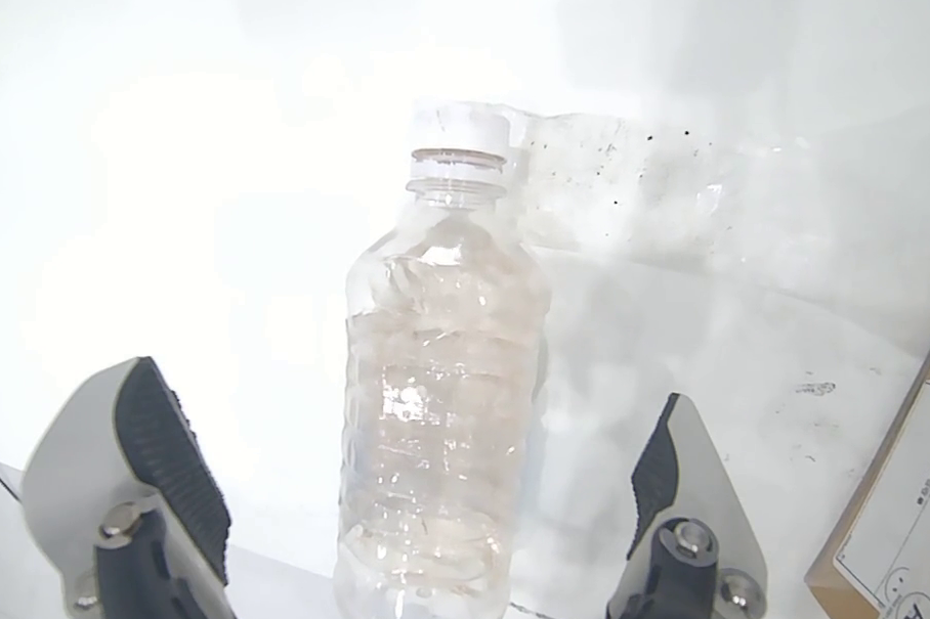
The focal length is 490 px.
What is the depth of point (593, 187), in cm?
17.2
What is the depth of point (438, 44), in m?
0.171
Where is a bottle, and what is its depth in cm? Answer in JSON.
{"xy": [451, 297], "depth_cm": 13.3}
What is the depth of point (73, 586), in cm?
8.0
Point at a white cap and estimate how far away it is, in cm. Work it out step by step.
Location: (469, 128)
Opposite edges: (413, 124), (508, 132)
Apparent size = sqrt((508 - 413)**2 + (132 - 124)**2) = 95 px
Actual size ~ 2.8 cm
Depth = focal length * actual size / apparent size = 490 * 2.8 / 95 = 14.4 cm
